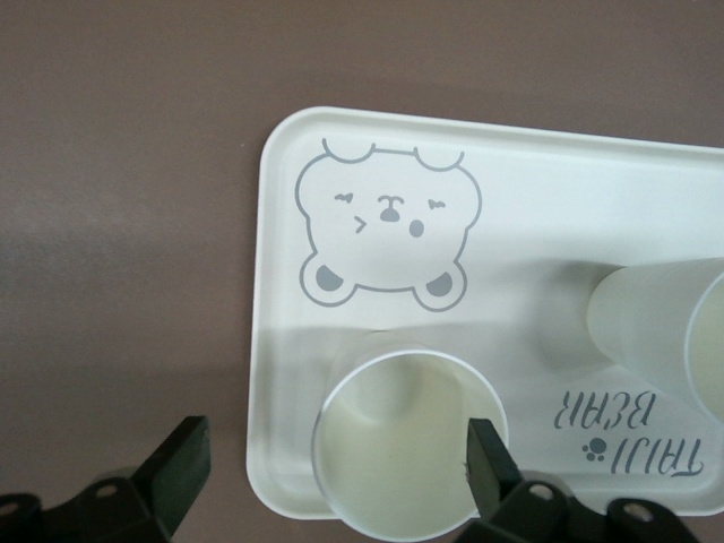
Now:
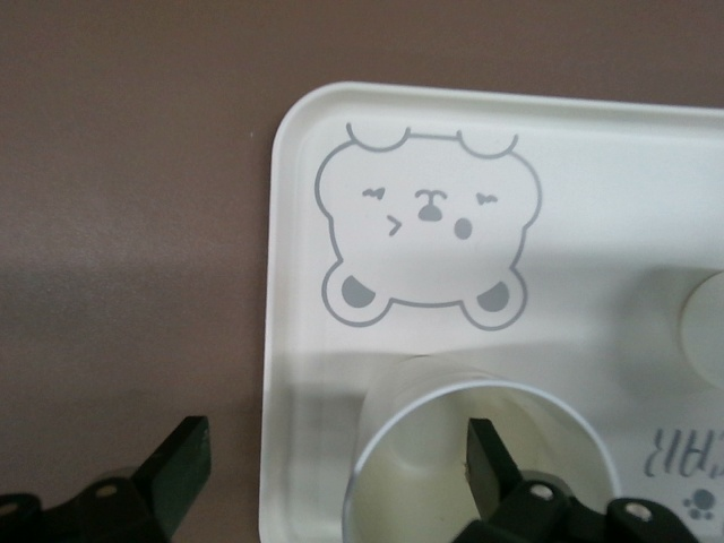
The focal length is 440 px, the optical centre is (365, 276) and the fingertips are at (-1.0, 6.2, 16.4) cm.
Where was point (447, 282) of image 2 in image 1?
[402, 271]
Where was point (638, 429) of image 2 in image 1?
[550, 391]
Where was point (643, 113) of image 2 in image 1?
[564, 139]
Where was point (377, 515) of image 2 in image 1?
[339, 454]
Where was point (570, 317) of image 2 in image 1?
[500, 302]
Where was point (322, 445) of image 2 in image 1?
[298, 402]
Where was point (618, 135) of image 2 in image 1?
[545, 155]
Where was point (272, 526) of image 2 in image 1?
[257, 466]
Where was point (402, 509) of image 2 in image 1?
[358, 451]
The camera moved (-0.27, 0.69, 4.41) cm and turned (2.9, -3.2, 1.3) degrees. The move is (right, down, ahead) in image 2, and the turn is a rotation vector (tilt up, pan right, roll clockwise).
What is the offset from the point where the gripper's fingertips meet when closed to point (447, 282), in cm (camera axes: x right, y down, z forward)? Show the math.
In image 1: (402, 271)
Lens distortion: small
With the camera's turn undone = (402, 271) rotated by (-2.9, 3.2, -1.3) degrees = (427, 292)
Shift in x = 427 - 447 = -20 px
Pixels from centre = 427 - 365 = 62 px
Depth = (focal length * move right - pixels from centre * move ahead) / shift = (440 * (-0.27) - 62 * 4.41) / (-20) = (-118.8 - 273.42) / (-20) = -392.22 / (-20) = 19.6 cm
Right of the camera = (x - centre x) * depth / focal length = (447 - 365) * 19.6 / 440 = 3.7 cm
Down from the camera = (y - centre y) * depth / focal length = (282 - 276) * 19.6 / 440 = 0.3 cm
From the fingertips = (right, down, depth) - fingertips = (3.7, 0.3, 19.6) - (-1.0, 6.2, 16.4) = (4.7, -5.9, 3.2) cm
Would closing now pinch that exact spot? no
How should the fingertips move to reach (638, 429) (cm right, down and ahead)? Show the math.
In image 1: (550, 391)
Lens distortion: small
With the camera's turn undone = (550, 391) rotated by (-2.9, 3.2, -1.3) degrees = (586, 414)
Shift in x = 586 - 638 = -52 px
Pixels from centre = 586 - 365 = 221 px
Depth = (focal length * move right - pixels from centre * move ahead) / shift = (440 * (-0.27) - 221 * 4.41) / (-52) = (-118.8 - 974.61) / (-52) = -1093.41 / (-52) = 21.0 cm
Right of the camera: about 13.2 cm
Down from the camera: about 7.4 cm
From the fingertips = (right, down, depth) - fingertips = (13.2, 7.4, 21.0) - (-1.0, 6.2, 16.4) = (14.2, 1.2, 4.6) cm
Would closing now pinch that exact spot? no
